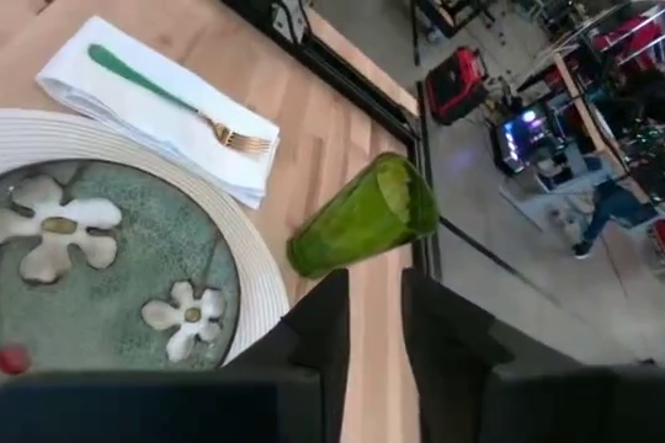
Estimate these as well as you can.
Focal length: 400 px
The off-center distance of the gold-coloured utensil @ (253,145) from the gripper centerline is 110 millimeters to the left.
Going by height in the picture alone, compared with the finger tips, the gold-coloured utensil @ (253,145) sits higher.
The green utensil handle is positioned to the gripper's left.
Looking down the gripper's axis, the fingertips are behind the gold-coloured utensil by 384 millimeters.
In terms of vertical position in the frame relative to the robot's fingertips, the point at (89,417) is further down.
